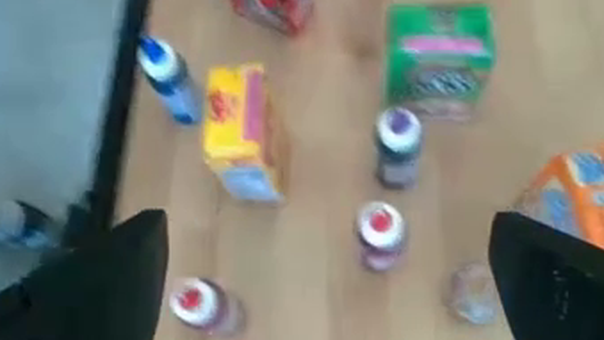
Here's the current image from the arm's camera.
the spot at pixel (102, 262)/the spot at pixel (522, 25) closer to camera: the spot at pixel (102, 262)
camera-to-spot at pixel (82, 27) distance: 161 centimetres
the spot at pixel (171, 24) to the spot at pixel (82, 27) straight line: 118 centimetres
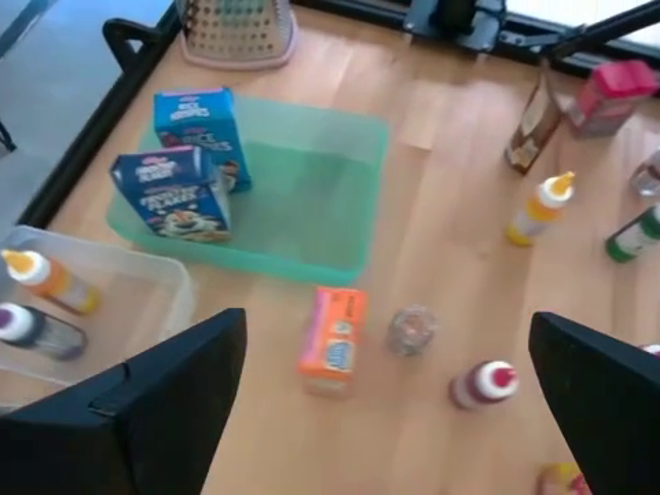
the spot at pixel (465, 330)/the spot at pixel (117, 90) closer to camera: the spot at pixel (465, 330)
camera-to-spot at pixel (483, 194) distance: 52 centimetres
the spot at pixel (619, 46) to the spot at pixel (149, 333) straight line: 70 centimetres
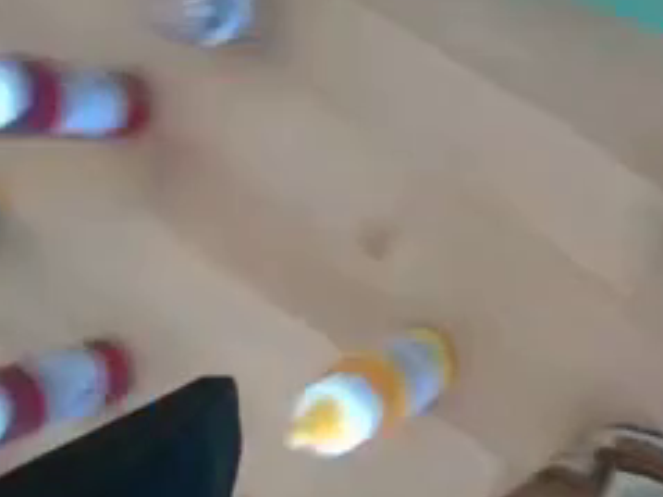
the spot at pixel (59, 56)/the spot at pixel (367, 170) closer to camera: the spot at pixel (367, 170)
camera-to-spot at pixel (656, 476) distance: 33 centimetres
the spot at pixel (134, 156) to the spot at pixel (611, 320) straight line: 25 centimetres
